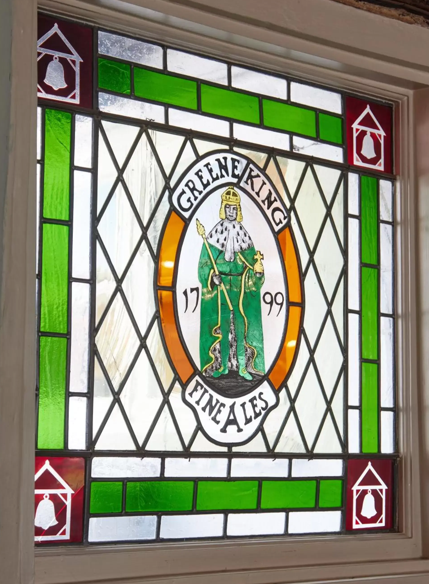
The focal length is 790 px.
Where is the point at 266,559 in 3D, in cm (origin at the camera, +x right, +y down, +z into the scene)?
(10, 53, 156)

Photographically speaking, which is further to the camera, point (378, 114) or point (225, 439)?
point (378, 114)

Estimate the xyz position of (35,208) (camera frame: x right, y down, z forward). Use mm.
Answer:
(-304, -142, 1353)

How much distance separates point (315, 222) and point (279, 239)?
106 millimetres

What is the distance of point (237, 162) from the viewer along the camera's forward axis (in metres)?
1.67

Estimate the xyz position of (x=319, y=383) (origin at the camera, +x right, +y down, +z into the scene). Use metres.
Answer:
(0.23, 0.20, 1.70)

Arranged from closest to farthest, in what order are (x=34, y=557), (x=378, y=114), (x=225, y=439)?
(x=34, y=557), (x=225, y=439), (x=378, y=114)

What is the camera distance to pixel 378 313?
5.93 ft

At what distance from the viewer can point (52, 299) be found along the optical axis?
55.9 inches

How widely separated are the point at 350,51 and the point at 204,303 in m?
0.66

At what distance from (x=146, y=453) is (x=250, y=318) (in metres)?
0.36

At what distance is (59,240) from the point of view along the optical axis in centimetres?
144

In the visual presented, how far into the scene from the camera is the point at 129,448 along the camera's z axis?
1468 mm

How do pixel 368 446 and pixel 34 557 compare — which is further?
pixel 368 446

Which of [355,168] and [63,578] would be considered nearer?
[63,578]

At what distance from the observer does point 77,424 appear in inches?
55.9

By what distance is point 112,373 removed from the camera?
57.9 inches

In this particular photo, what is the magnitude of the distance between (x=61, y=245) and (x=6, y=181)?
18 cm

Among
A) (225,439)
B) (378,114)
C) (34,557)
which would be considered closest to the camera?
(34,557)

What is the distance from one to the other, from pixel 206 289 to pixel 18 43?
58 cm

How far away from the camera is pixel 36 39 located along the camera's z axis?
138cm

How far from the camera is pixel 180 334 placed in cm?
156

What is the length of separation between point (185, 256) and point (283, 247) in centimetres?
24
